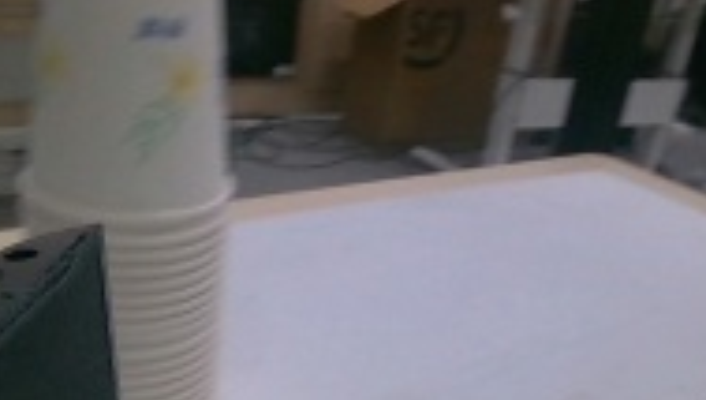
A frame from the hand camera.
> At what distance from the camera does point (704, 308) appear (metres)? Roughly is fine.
0.50 m.
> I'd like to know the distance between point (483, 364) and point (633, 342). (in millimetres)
99 mm.
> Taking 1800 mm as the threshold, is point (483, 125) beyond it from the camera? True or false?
True.
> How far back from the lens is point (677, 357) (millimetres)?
435 mm.
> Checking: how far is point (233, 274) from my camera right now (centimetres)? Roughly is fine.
45 cm.
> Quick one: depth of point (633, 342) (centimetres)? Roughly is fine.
44 cm.
